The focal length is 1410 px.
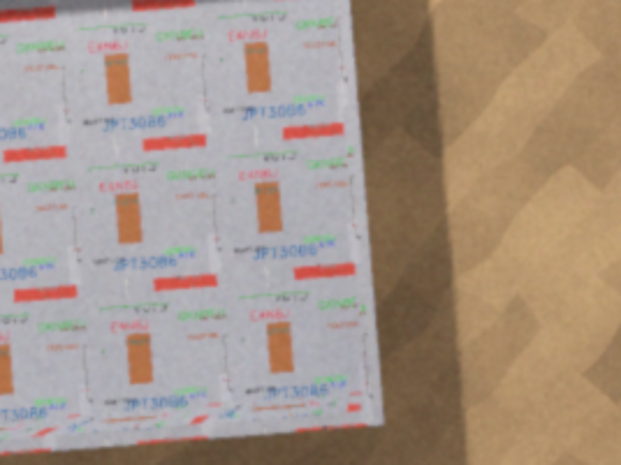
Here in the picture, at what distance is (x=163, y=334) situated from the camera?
0.72 metres

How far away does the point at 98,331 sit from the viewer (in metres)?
0.72

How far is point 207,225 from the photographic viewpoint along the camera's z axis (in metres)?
0.72

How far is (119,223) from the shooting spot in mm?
721

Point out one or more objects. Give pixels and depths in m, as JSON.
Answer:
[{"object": "bin", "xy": [24, 133], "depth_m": 0.723}]

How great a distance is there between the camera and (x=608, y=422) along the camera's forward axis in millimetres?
711

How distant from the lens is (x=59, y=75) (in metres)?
0.72

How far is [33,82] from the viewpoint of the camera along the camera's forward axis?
0.72m

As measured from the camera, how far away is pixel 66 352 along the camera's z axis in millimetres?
721
